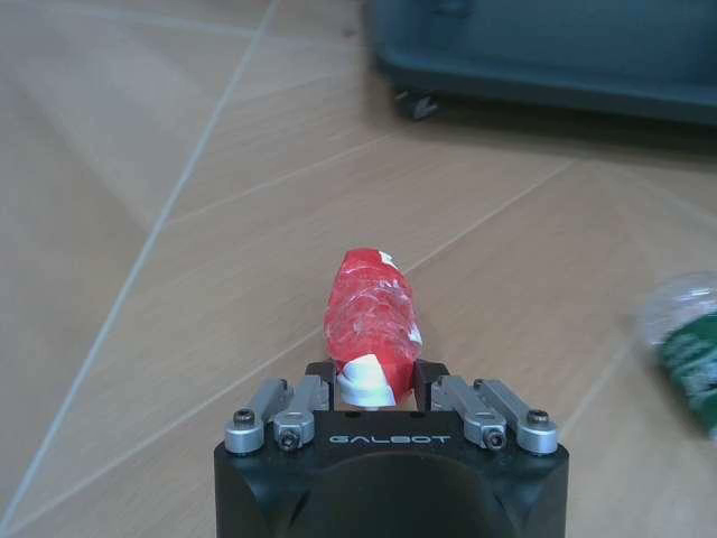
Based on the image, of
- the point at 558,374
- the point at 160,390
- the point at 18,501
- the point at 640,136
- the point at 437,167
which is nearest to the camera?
the point at 18,501

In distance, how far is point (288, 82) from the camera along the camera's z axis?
51.7cm

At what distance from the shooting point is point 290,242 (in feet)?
1.078

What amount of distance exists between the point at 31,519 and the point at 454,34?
0.495 meters

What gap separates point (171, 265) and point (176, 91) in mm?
264

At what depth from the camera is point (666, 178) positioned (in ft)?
1.526

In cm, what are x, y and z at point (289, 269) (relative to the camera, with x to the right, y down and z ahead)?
(-4.5, -0.2, 31.0)

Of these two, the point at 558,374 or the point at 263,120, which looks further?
the point at 263,120

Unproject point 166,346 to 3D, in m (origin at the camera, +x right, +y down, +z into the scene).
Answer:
(-0.111, 0.044, 0.259)

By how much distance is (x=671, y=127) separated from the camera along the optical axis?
0.554m

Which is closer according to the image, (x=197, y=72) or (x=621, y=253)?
(x=621, y=253)

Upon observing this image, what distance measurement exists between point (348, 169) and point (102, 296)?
0.228 meters

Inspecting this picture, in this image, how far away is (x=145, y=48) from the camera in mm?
535

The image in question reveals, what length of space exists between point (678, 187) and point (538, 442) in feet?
1.507

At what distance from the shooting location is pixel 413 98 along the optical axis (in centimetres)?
45.0

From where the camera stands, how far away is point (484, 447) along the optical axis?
128 mm

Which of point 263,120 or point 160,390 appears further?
point 263,120

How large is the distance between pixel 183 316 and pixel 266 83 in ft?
1.116

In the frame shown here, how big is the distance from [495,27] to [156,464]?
20.12 inches

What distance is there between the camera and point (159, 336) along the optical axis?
26.2cm

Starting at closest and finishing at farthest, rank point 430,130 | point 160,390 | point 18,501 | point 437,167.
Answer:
point 18,501 < point 160,390 < point 437,167 < point 430,130

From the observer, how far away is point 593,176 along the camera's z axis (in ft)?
1.470

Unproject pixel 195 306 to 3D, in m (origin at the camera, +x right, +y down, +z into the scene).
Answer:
(-0.101, 0.022, 0.281)
